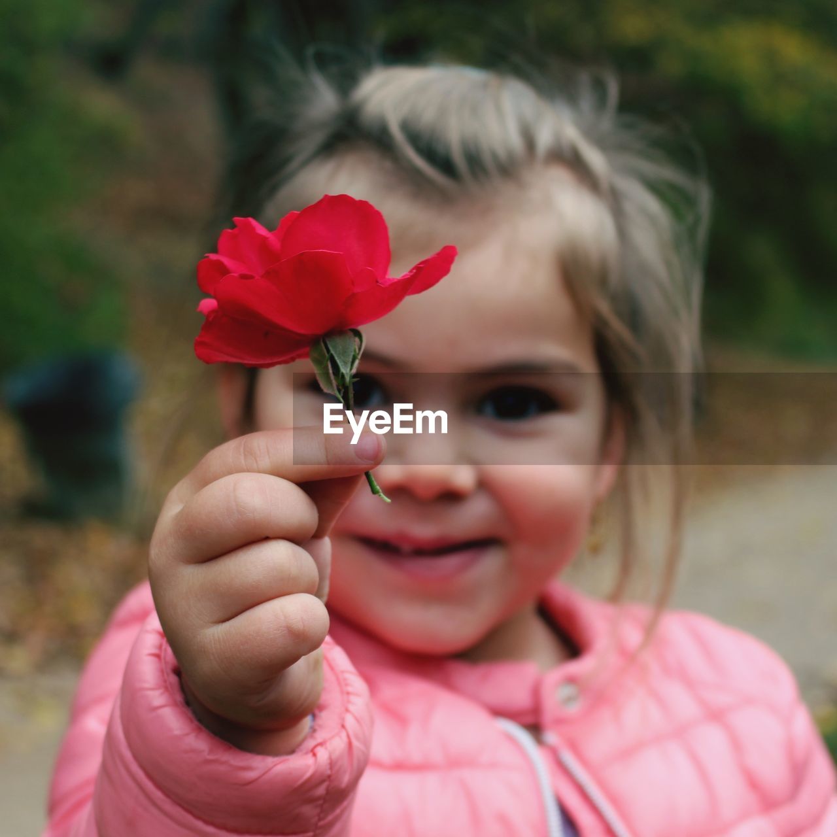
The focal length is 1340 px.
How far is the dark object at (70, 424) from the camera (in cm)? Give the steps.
Edge pixels: (71, 354), (71, 520)
True size ≈ 16.6 cm
Size in pixels = 520 − 354 = 166 px
Distance = focal length × true size ÷ size in pixels = 1340 × 16.6 ÷ 166 = 134.0 cm
